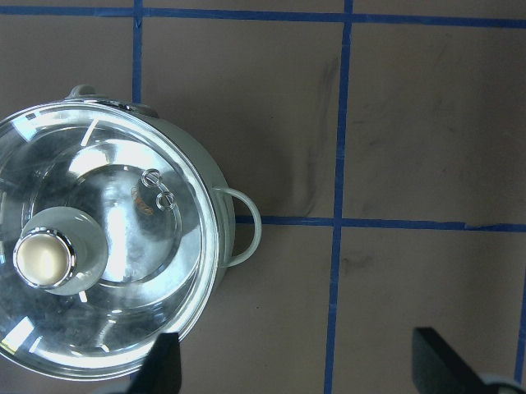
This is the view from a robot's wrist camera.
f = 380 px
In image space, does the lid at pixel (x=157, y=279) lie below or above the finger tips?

In the photo, the lid at pixel (x=157, y=279) is above the finger tips.

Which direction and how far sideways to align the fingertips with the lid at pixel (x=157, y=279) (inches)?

Close to 5 in left.

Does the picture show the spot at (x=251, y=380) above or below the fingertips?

The spot at (x=251, y=380) appears below the fingertips in the picture.

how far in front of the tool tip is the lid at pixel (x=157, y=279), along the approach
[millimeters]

That'd be 216 mm.

